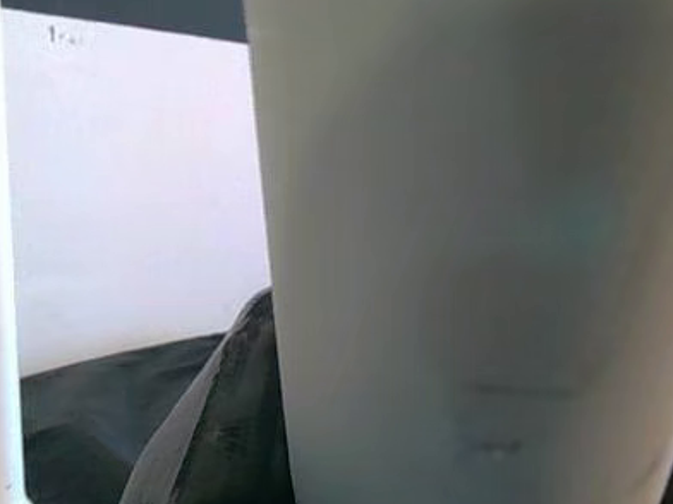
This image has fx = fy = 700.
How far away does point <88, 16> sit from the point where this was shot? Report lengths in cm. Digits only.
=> 72.6
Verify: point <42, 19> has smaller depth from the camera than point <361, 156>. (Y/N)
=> N
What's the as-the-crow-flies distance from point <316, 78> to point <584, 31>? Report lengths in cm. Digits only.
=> 2.2
